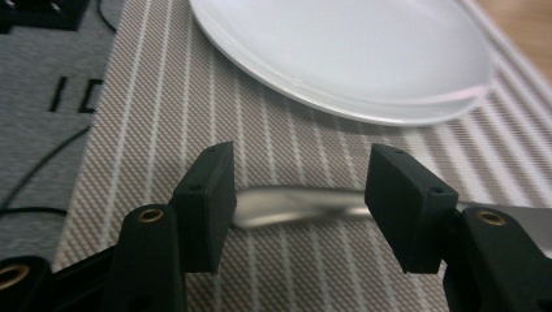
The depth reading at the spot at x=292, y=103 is 15.4 centimetres.
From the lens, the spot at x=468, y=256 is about 6.0 centimetres away.
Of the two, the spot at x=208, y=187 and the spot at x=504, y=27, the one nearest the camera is the spot at x=208, y=187.
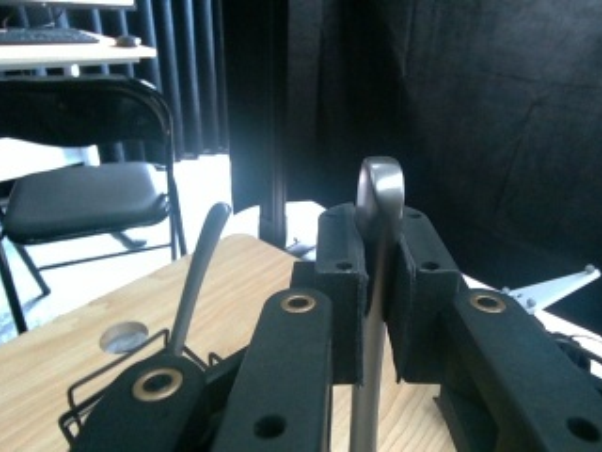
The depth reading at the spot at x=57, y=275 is 148.7 centimetres.
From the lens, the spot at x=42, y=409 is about 38.7 centimetres away.
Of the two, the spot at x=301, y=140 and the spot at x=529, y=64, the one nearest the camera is the spot at x=529, y=64.
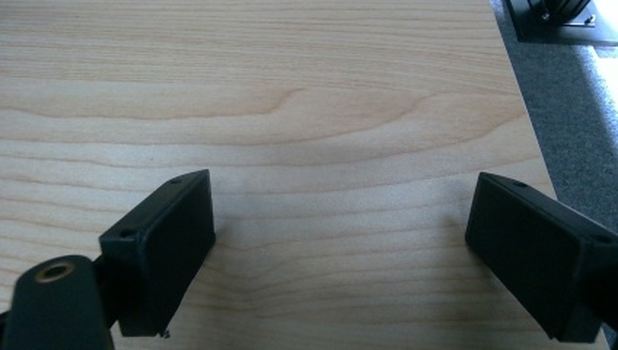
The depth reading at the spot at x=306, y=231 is 10.7 centimetres.
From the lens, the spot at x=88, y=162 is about 11.7 centimetres away.
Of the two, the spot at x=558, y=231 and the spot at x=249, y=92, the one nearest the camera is the spot at x=558, y=231.
